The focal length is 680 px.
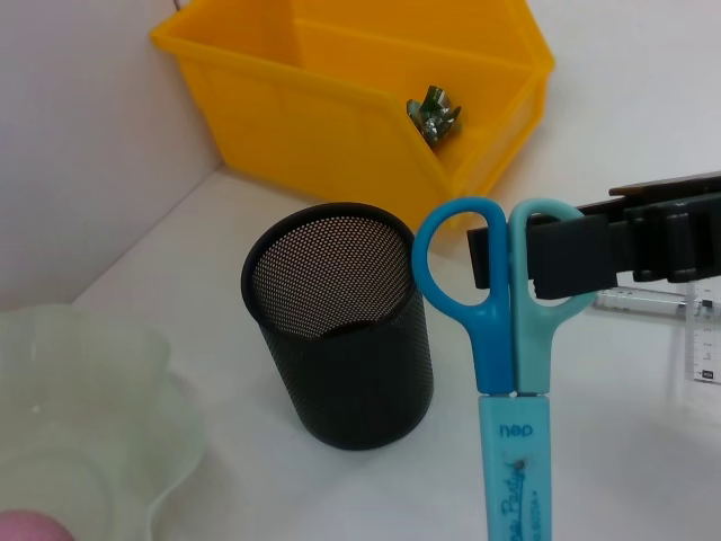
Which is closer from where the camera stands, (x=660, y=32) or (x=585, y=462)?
(x=585, y=462)

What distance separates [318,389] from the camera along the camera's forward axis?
12.54 inches

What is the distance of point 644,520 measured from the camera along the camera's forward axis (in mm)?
313

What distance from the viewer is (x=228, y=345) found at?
1.367 feet

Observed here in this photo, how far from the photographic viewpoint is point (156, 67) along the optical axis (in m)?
0.451

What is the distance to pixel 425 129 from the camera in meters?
0.482

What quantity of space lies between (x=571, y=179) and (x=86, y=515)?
13.98 inches

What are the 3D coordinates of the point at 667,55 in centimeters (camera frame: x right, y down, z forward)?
(24.0, -16.6, 52.9)

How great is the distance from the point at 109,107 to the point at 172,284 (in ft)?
0.389

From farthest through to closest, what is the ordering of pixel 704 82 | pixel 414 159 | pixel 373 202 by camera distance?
pixel 704 82 > pixel 373 202 > pixel 414 159

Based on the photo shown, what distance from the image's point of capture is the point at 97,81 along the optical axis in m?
0.419

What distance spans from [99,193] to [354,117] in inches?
7.07

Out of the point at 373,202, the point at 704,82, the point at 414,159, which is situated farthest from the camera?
the point at 704,82

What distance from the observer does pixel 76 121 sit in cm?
41.6

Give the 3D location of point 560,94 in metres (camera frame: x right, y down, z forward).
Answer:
(0.156, -0.135, 0.521)

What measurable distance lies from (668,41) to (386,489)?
41.9 cm

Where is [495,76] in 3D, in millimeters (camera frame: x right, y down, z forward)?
(95, -132, 461)

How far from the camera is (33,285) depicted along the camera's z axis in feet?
1.418

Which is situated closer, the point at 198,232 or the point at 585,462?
the point at 585,462

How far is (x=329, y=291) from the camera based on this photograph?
1.195 feet

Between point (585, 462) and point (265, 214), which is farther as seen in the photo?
point (265, 214)

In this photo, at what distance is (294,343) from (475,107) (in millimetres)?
268

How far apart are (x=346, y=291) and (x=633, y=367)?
0.513 feet
